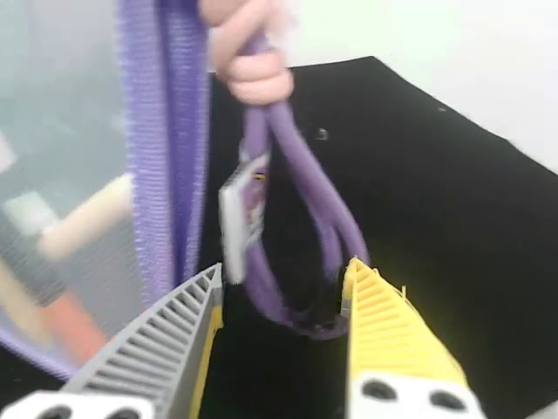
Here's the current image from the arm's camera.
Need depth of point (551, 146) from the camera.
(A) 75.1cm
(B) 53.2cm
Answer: (B) 53.2cm
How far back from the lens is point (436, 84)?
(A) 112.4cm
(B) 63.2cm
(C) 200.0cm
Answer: (B) 63.2cm
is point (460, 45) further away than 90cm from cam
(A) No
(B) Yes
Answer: (A) No
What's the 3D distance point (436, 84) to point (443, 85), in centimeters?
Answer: 1.2cm
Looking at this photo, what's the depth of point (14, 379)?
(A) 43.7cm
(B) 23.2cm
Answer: (B) 23.2cm
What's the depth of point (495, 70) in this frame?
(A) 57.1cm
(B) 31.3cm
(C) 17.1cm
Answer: (A) 57.1cm
